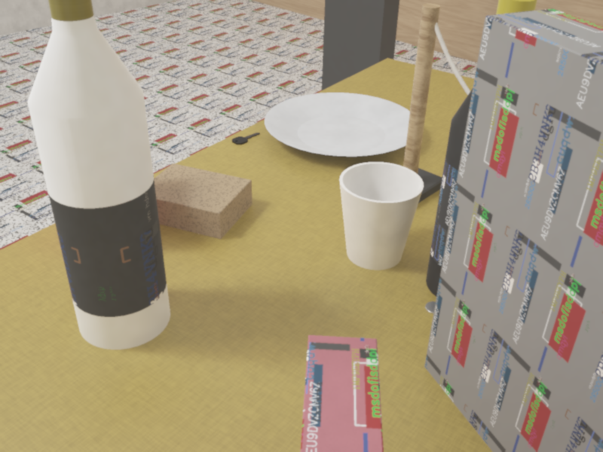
Depth reading at the key at pixel (243, 139)? In centimetres, please. Format: JSON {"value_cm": 97.3}
Depth reading at the cup at pixel (376, 219)? In centimetres, please. Format: JSON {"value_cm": 65.8}
Depth reading at the plate at pixel (339, 123)? In centimetres, please. Format: JSON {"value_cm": 102.8}
Depth reading at the box at pixel (200, 200)? In centimetres, please. Format: JSON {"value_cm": 75.4}
Depth reading at the surface at (106, 288)? In centimetres, please. Format: JSON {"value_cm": 55.4}
